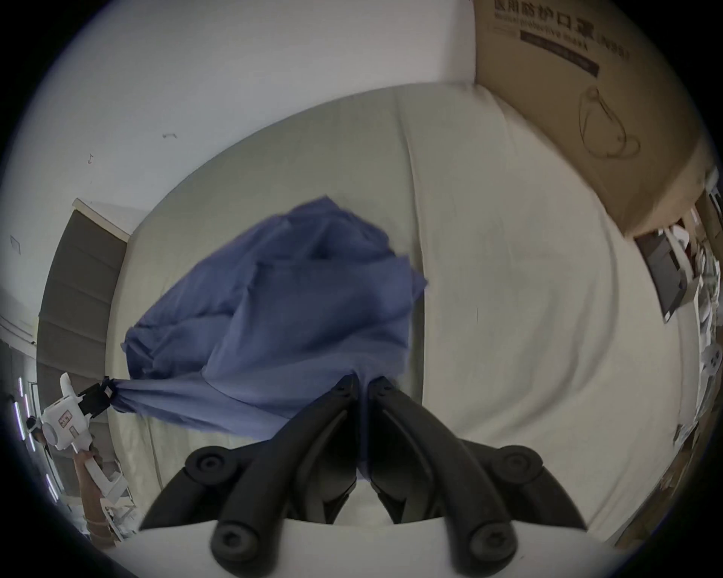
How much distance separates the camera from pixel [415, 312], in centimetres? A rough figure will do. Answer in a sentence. Pixel [415, 312] lies at roughly 20 cm from the camera.
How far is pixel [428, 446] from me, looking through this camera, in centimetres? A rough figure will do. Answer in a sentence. The distance between the lens and pixel [428, 446] is 5 cm.
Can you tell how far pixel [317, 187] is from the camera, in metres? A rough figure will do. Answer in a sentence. The distance between the lens and pixel [317, 187] is 0.29 m.
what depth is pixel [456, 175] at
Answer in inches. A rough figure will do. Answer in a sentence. In this image, the depth of pixel [456, 175] is roughly 10 in.
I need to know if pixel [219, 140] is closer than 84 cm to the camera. Yep.
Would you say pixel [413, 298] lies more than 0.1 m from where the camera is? Yep.
